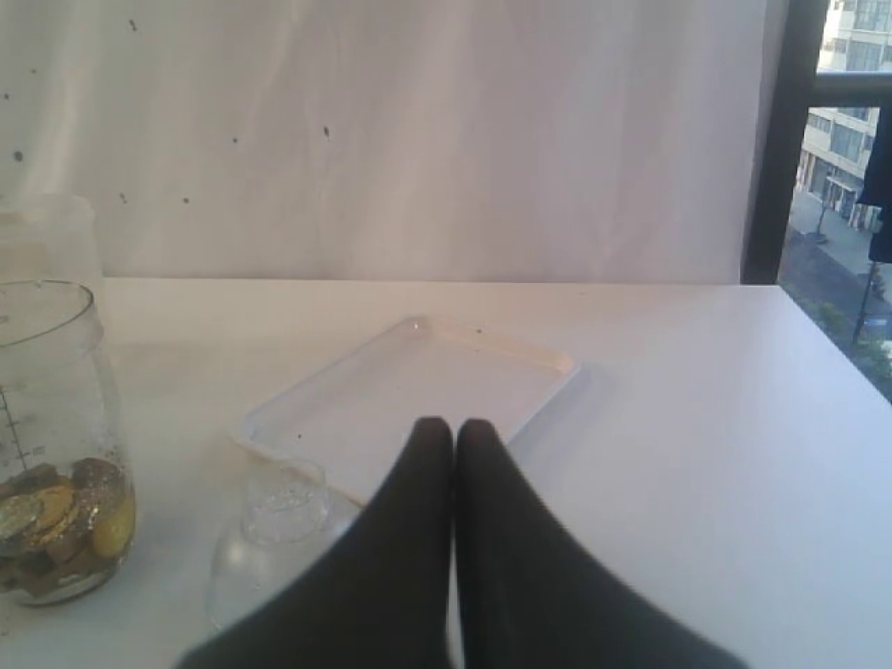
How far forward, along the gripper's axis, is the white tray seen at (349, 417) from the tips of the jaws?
~35.0 cm
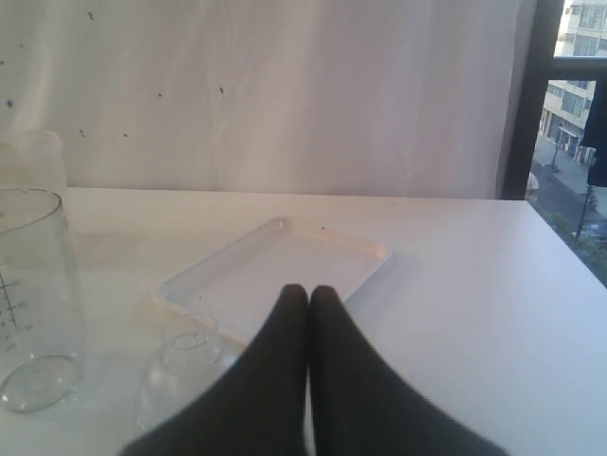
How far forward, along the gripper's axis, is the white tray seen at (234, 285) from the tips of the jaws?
~35.0 cm
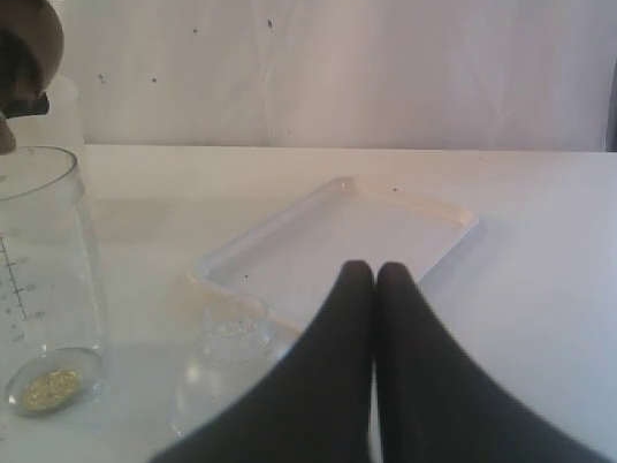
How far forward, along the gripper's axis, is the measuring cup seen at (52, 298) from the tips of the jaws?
~19.0 cm
